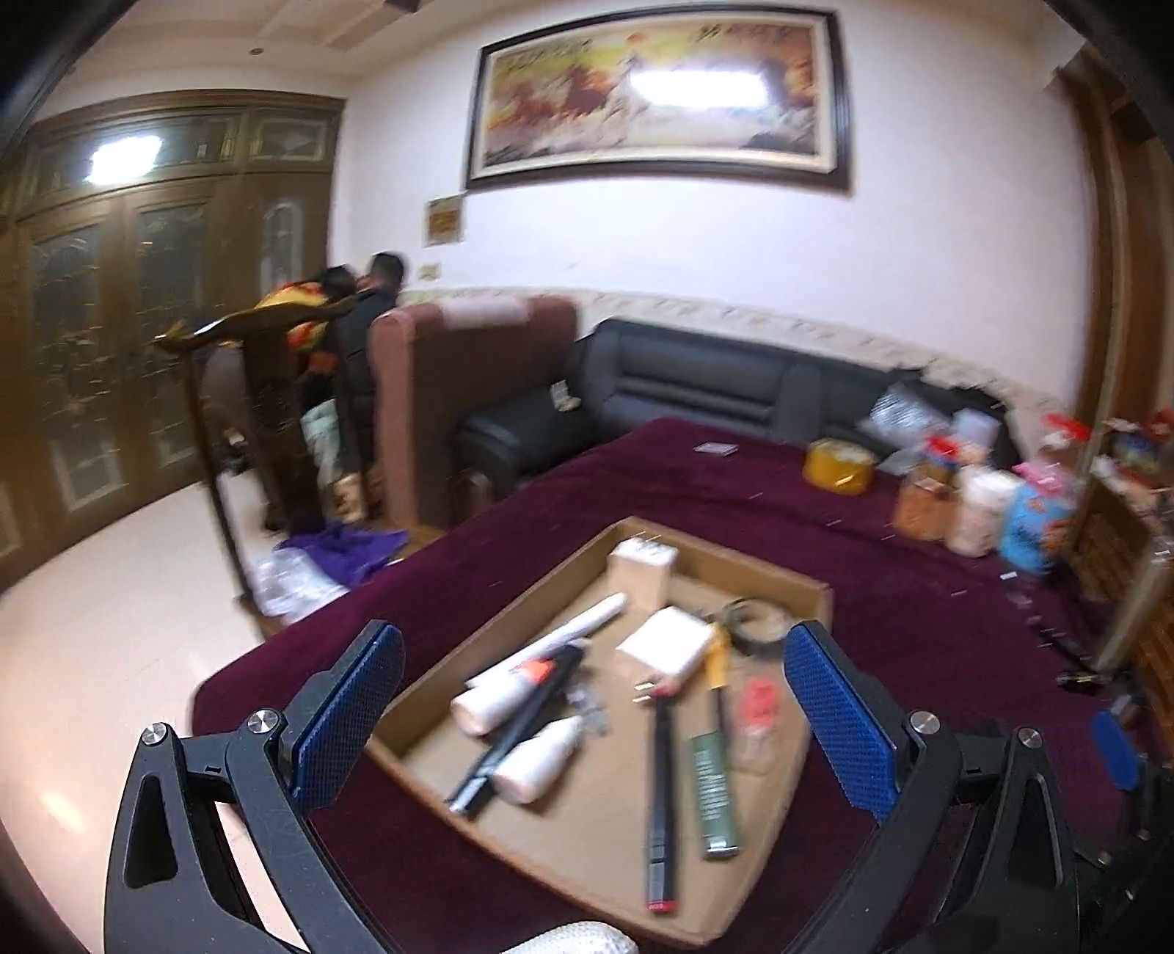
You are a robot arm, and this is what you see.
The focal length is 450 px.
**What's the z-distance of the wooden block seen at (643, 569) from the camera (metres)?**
Depth: 0.350 metres.

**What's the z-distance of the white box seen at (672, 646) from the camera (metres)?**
Depth: 0.290 metres.

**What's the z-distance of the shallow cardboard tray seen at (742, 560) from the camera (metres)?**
Depth: 0.375 metres.

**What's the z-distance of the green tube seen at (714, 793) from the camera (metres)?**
Depth: 0.200 metres.

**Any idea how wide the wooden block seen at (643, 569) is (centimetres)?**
Best guess: 5.1 centimetres.

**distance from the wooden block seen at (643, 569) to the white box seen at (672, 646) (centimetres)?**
Around 7.6 centimetres.

